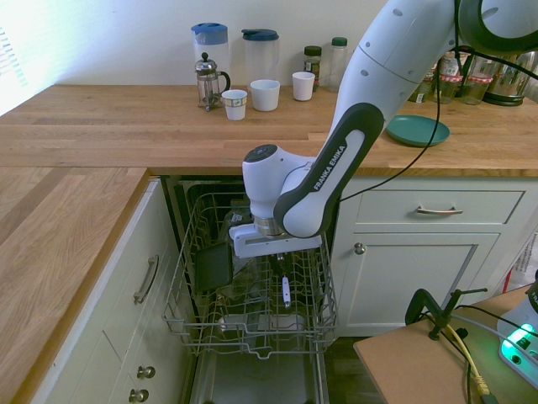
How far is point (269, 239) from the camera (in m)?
0.75
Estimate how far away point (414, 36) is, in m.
0.44
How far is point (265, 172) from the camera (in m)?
0.63
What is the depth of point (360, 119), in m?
0.48
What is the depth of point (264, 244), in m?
0.75
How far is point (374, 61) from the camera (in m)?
0.47
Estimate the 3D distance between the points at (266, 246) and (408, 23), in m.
0.50
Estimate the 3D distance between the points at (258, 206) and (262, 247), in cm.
12.7
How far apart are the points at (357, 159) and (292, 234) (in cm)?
17.0
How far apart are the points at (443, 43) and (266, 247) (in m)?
0.50
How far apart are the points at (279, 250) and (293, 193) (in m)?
0.24
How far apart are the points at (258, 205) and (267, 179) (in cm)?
6.6
